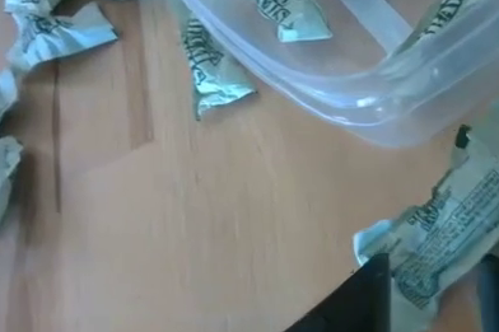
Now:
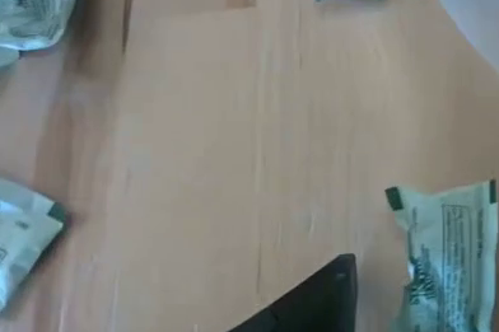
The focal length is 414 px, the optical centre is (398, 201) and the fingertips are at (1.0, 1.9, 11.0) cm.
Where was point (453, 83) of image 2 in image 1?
[328, 158]
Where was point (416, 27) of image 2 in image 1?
[287, 114]
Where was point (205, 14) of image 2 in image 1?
[118, 159]
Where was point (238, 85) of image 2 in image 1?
[152, 217]
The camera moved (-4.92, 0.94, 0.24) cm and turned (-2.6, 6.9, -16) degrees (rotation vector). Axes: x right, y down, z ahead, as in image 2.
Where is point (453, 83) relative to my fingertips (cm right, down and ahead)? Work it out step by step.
Same point in image 1: (328, 158)
Lens distortion: small
Corrected for the turn = (328, 158) rotated by (2.6, -6.9, 16) degrees = (293, 112)
Shift in x = 293 − 453 = -160 px
Pixels from centre = 293 − 398 = -105 px
Depth = (focal length × move right − pixels from centre × move ahead) / shift = (414 × (-4.92) − (-105) × 0.24) / (-160) = (-2036.88 − (-25.2)) / (-160) = -2011.68 / (-160) = 12.6 cm
Right of the camera = (x − centre x) × depth / focal length = (453 − 398) × 12.6 / 414 = 1.7 cm
Down from the camera = (y − centre y) × depth / focal length = (83 − 201) × 12.6 / 414 = -3.6 cm
From the fingertips = (right, down, depth) − fingertips = (1.7, -3.6, 12.6) − (1.0, 1.9, 11.0) = (0.7, -5.5, 1.6) cm
If I closed now, would that point be between the fingertips? no
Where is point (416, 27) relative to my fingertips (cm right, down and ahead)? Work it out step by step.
Same point in image 1: (287, 114)
Lens distortion: small
Corrected for the turn = (287, 114) rotated by (2.6, -6.9, 16) degrees = (263, 55)
Shift in x = 263 − 416 = -153 px
Pixels from centre = 263 − 398 = -135 px
Depth = (focal length × move right − pixels from centre × move ahead) / shift = (414 × (-4.92) − (-135) × 0.24) / (-153) = (-2036.88 − (-32.4)) / (-153) = -2004.48 / (-153) = 13.1 cm
Right of the camera = (x − centre x) × depth / focal length = (416 − 398) × 13.1 / 414 = 0.6 cm
Down from the camera = (y − centre y) × depth / focal length = (27 − 201) × 13.1 / 414 = -5.5 cm
From the fingertips = (right, down, depth) − fingertips = (0.6, -5.5, 13.1) − (1.0, 1.9, 11.0) = (-0.4, -7.4, 2.1) cm
If I closed now, would that point be between the fingertips? no
